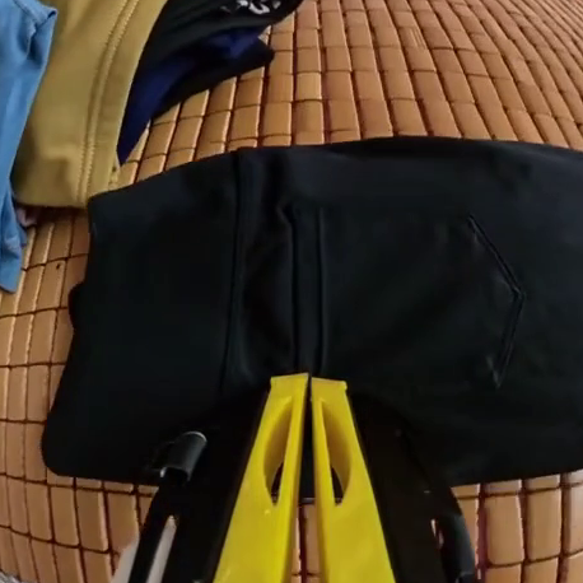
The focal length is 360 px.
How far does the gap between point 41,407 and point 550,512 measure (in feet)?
1.233

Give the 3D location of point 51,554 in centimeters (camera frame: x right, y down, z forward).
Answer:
(-19.5, 18.8, 19.2)

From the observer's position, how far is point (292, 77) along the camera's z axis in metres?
0.333

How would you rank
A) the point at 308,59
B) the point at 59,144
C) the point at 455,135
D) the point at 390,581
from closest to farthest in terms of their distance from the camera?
1. the point at 390,581
2. the point at 59,144
3. the point at 455,135
4. the point at 308,59

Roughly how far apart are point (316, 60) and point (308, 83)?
0.043 metres

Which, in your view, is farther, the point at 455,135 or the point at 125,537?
the point at 455,135

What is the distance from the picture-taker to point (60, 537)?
7.71 inches

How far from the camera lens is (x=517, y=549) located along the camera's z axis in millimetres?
152

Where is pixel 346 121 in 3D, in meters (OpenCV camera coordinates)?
(0.045, -0.148, 0.297)

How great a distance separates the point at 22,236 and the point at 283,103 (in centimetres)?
26.6

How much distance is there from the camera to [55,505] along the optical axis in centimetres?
20.5

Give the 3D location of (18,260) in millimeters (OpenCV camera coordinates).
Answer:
(-249, -42, 281)

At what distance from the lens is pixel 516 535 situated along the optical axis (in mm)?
156

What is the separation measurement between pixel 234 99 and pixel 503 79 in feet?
0.882

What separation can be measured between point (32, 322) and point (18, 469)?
0.124m

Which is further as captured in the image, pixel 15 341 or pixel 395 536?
pixel 15 341

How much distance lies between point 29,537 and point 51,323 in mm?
178

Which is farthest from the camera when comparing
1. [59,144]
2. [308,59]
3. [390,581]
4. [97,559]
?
[308,59]

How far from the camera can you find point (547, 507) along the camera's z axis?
0.159 meters

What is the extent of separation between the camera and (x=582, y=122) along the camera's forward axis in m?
0.278

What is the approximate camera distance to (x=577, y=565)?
13.9cm

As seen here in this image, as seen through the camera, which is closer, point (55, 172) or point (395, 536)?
point (395, 536)

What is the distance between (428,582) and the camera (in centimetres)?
4.9
